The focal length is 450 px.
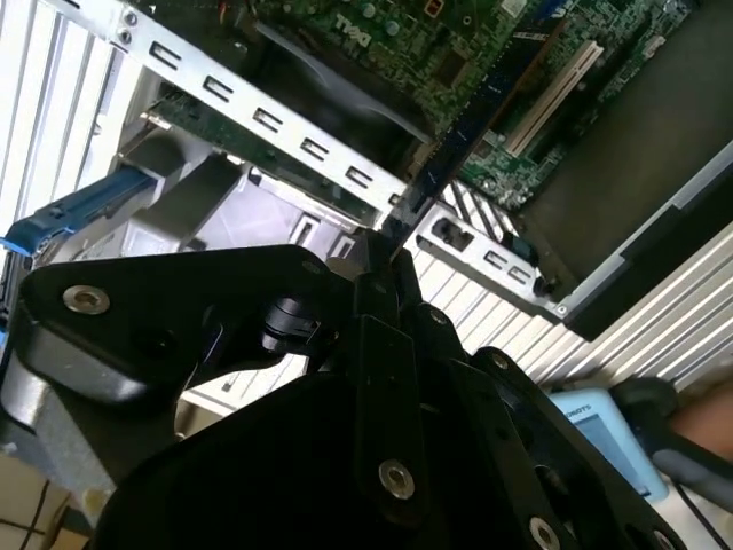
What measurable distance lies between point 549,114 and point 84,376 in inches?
13.02

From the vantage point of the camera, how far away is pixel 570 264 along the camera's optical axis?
279 mm

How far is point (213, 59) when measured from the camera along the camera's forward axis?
0.174 meters

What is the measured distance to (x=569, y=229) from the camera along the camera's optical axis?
0.302 metres

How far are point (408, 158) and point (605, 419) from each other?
0.388 metres

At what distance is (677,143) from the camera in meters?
0.253

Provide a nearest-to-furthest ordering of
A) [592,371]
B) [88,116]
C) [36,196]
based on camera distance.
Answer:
[88,116]
[36,196]
[592,371]

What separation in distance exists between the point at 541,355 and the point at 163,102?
0.398 metres

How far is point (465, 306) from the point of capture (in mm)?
428

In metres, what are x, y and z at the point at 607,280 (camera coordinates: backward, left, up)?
(-0.222, -0.119, -0.003)

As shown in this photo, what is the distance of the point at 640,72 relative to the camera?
0.312 metres

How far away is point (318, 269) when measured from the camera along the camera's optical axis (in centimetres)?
11.7

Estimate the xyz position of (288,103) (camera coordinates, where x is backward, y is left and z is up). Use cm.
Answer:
(-19.4, 3.3, 7.3)

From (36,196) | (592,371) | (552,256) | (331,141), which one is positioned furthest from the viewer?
(592,371)

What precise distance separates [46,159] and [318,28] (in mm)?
252

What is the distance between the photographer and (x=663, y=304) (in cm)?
42.2

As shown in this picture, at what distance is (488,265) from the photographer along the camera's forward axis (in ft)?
0.701

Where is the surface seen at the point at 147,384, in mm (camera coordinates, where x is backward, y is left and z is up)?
(-65, 32, -16)

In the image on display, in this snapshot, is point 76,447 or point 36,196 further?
point 36,196

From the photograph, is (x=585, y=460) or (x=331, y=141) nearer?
(x=585, y=460)

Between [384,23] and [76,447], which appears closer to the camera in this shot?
[76,447]

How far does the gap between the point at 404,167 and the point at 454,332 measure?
11.4 cm

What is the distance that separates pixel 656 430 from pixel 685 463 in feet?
0.117
